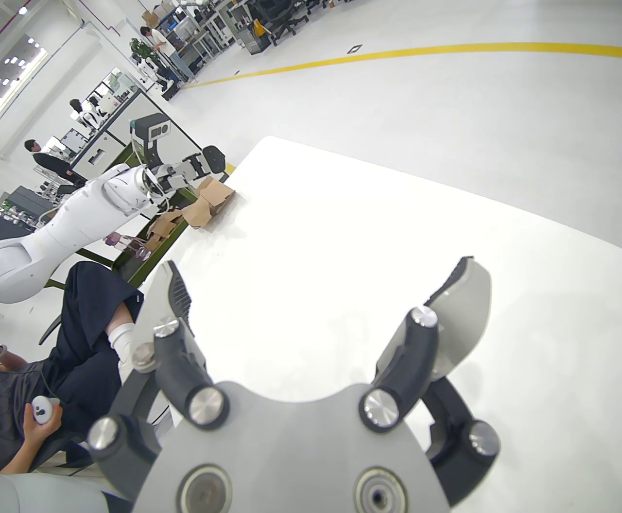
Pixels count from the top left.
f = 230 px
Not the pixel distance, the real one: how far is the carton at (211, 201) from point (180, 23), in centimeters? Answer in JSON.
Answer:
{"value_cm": 539}
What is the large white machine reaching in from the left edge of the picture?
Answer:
A robot arm
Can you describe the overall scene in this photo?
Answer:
A two-fingered gripper is held over an empty white table in a bright, workshop-like room. A white robot arm reaches in from the left, and a person in dark clothes sits at the lower left. More people and desks are in the background, and a yellow line runs across the pale floor.
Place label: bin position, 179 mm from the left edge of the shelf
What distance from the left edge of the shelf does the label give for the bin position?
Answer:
179 mm
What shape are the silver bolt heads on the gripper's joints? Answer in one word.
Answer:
Round
